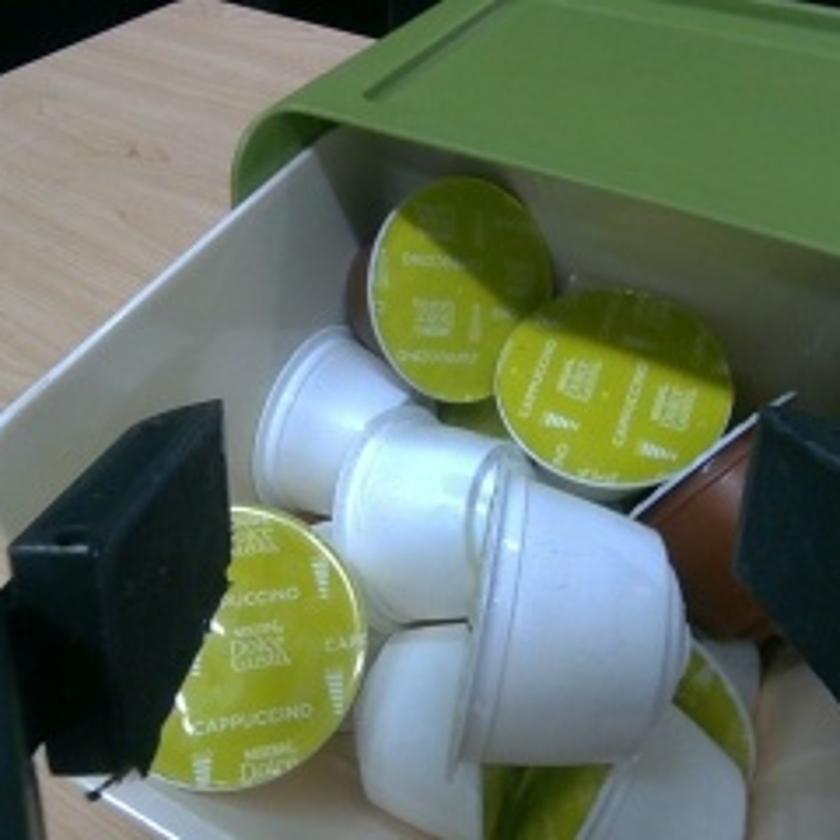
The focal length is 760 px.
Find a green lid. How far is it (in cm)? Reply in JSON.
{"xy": [267, 691], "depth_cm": 14.4}
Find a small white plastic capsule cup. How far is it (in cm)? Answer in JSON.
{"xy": [428, 470], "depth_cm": 15.5}
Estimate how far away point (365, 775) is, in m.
0.152
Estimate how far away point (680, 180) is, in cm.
13.9
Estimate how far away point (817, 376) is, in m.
0.167
